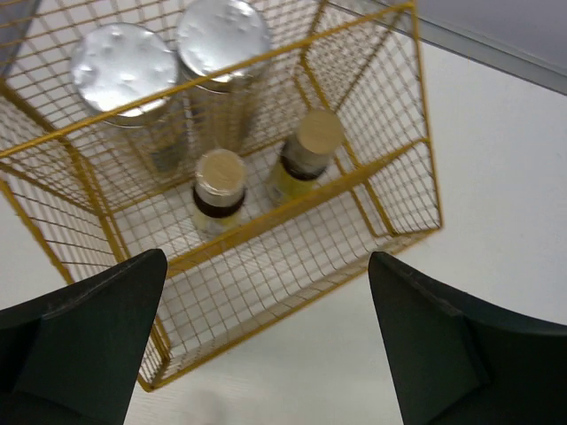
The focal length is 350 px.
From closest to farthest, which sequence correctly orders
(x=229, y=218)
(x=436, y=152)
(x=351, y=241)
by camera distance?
1. (x=229, y=218)
2. (x=351, y=241)
3. (x=436, y=152)

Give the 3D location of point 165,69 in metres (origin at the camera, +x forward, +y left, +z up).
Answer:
(0.196, 0.065, 0.085)

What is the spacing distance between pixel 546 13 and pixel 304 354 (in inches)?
19.49

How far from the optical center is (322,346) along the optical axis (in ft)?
1.213

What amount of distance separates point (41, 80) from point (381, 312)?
41.2cm

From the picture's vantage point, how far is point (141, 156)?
24.9cm

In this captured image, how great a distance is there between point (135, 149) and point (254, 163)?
0.548ft

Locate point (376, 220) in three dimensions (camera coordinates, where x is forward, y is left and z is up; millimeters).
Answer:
(403, -113, -2)

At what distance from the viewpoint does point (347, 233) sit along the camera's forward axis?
1.294 ft

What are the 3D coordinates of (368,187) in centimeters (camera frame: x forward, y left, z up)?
(36.4, -9.4, 3.3)

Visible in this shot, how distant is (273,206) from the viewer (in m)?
0.382

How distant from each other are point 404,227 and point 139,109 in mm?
322

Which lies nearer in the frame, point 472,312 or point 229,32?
point 472,312

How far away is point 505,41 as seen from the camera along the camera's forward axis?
47.0 centimetres

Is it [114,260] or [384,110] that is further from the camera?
[384,110]

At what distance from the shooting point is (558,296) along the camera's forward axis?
428 mm

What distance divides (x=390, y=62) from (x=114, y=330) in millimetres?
453

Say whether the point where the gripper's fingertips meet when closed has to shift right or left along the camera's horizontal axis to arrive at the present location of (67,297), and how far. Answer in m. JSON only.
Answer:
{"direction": "left", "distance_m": 0.051}

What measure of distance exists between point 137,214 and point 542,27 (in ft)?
1.777

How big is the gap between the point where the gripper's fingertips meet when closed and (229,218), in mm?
102

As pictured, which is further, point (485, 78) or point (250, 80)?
point (485, 78)

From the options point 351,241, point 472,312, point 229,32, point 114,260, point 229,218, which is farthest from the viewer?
point 351,241

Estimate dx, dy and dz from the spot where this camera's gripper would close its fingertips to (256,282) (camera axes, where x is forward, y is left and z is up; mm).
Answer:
(219, 19, -51)

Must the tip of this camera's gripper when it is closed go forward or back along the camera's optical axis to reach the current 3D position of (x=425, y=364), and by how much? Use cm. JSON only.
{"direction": "back", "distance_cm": 5.6}

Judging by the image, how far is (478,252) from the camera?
1.374ft

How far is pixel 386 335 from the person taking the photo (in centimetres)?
12.6

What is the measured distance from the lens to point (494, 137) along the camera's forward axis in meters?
0.450
